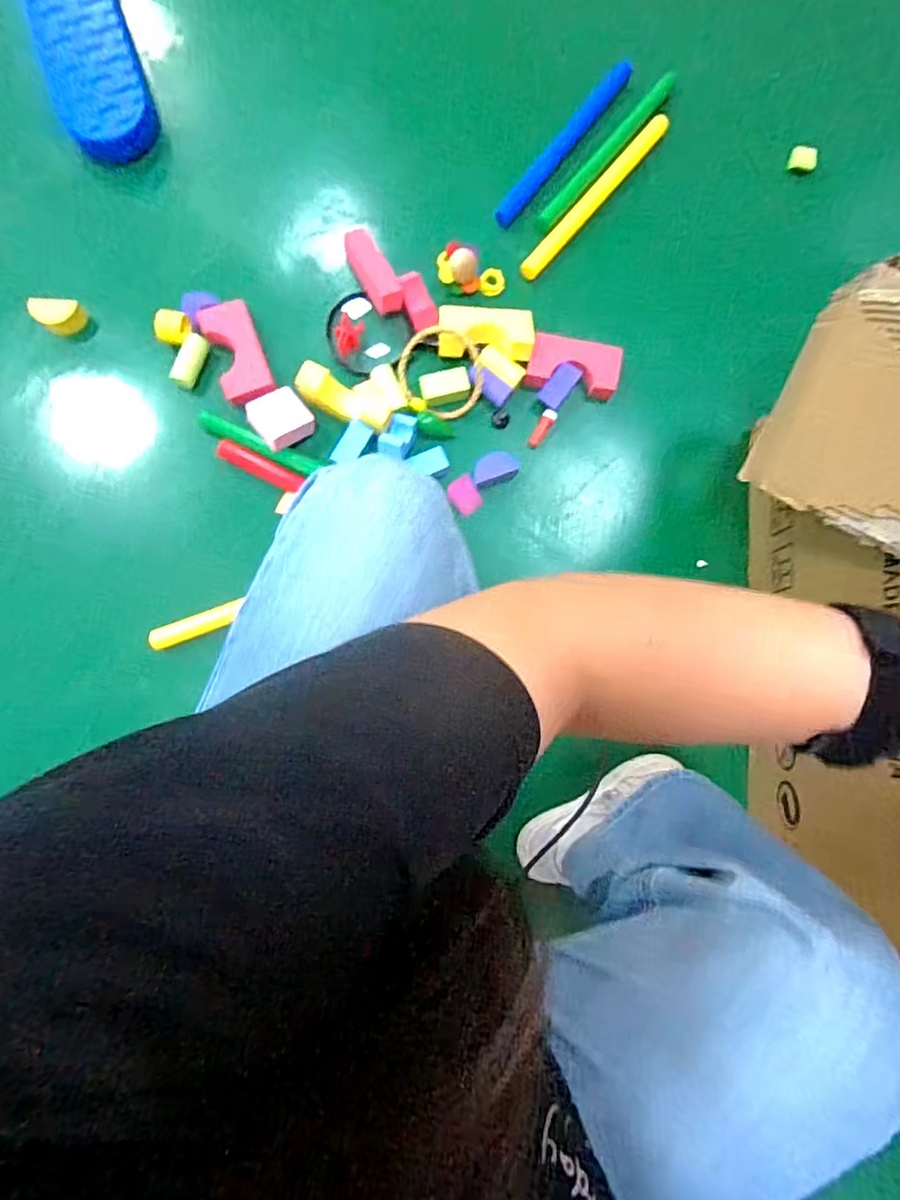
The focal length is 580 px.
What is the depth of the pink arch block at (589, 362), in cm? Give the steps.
Opposite edges: (529, 358), (621, 376)
Actual size: about 14.4 cm
Size in the image = sqrt((621 - 529)^2 + (376 - 358)^2) = 94 px
Depth = focal length * actual size / size in the image = 580 * 14.4 / 94 = 88.9 cm
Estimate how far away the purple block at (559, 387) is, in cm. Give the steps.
Opposite edges: (576, 365), (543, 408)
Actual size: about 8.5 cm
Size in the image = sqrt((576 - 543)^2 + (408 - 365)^2) = 54 px
Depth = focal length * actual size / size in the image = 580 * 8.5 / 54 = 91.3 cm
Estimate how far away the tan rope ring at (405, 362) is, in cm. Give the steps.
Opposite edges: (437, 324), (438, 419)
Actual size: about 14.6 cm
Size in the image = sqrt((438 - 437)^2 + (419 - 324)^2) = 95 px
Depth = focal length * actual size / size in the image = 580 * 14.6 / 95 = 89.1 cm
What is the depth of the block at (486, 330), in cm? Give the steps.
Opposite edges: (438, 324), (535, 330)
Actual size: about 14.8 cm
Size in the image = sqrt((535 - 438)^2 + (330 - 324)^2) = 97 px
Depth = focal length * actual size / size in the image = 580 * 14.8 / 97 = 88.5 cm
